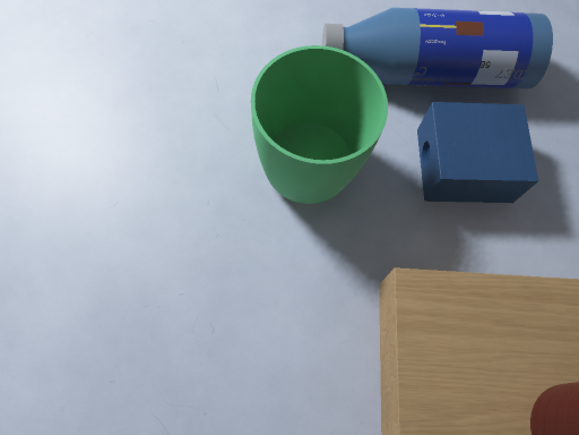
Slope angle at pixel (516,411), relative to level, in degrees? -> About 0 deg.
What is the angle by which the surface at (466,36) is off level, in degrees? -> About 21 deg.
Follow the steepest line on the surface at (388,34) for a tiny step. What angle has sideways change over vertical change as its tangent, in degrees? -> About 59 deg.
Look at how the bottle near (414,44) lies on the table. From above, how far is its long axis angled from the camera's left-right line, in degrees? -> About 0 deg.
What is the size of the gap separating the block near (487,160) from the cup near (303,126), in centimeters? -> About 4.7 cm.
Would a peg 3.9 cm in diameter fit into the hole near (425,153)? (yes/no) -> No.
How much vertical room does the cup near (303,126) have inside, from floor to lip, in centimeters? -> About 7.6 cm.
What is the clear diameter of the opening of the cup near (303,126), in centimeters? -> About 7.9 cm.
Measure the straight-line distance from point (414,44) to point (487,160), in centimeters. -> About 9.8 cm.
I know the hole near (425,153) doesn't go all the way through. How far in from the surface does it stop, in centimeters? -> About 0.4 cm.
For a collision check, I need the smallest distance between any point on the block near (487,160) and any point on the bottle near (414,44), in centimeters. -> About 2.8 cm.
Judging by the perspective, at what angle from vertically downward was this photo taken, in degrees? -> About 21 deg.
